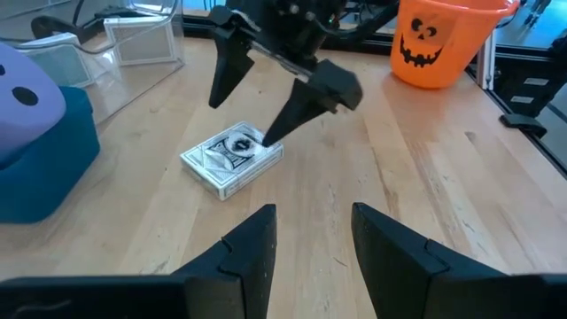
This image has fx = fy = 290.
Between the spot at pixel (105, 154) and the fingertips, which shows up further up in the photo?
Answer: the spot at pixel (105, 154)
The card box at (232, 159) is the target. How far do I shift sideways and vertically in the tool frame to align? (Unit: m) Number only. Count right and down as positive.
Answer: -0.066, 0.044
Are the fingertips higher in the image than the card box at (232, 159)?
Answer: no
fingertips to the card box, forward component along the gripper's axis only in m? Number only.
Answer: 0.185
